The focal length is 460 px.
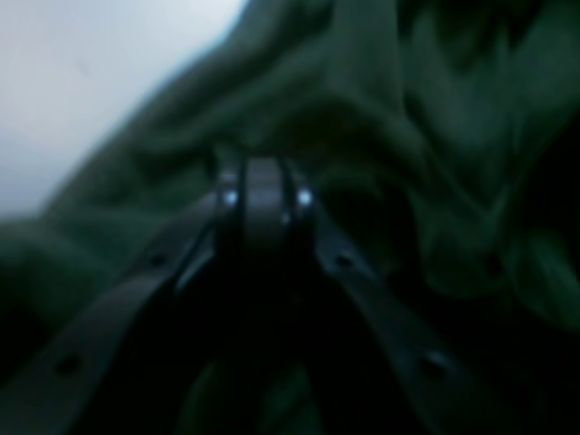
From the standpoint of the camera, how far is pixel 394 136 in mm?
148

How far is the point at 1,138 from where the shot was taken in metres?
0.17

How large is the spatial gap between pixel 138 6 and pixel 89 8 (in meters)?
0.02

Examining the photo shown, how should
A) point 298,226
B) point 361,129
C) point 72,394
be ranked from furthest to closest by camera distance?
point 361,129, point 298,226, point 72,394

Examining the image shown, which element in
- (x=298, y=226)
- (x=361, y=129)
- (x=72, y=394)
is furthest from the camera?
(x=361, y=129)

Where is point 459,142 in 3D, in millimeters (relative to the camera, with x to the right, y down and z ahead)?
(55, -25, 154)

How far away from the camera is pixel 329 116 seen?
5.97 inches

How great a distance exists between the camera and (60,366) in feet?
0.20

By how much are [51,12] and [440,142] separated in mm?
161

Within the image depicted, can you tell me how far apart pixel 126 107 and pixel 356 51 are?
3.55 inches

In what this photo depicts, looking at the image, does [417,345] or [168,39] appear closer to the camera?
[417,345]

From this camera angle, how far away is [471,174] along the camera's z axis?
0.15 metres

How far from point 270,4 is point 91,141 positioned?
0.09 metres

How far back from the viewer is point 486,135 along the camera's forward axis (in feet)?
0.51

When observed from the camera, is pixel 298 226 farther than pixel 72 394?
Yes

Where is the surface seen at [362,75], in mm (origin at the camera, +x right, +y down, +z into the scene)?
(25, -48, 158)

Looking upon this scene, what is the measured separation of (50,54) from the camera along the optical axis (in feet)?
0.58

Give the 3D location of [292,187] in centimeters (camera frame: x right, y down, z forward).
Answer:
(0.0, -0.7, 10.1)

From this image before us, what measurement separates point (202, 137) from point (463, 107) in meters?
0.09

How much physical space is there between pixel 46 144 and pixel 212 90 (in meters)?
0.07

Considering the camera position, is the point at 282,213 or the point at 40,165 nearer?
the point at 282,213

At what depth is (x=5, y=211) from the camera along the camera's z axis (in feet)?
0.53

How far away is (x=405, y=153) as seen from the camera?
0.480 feet
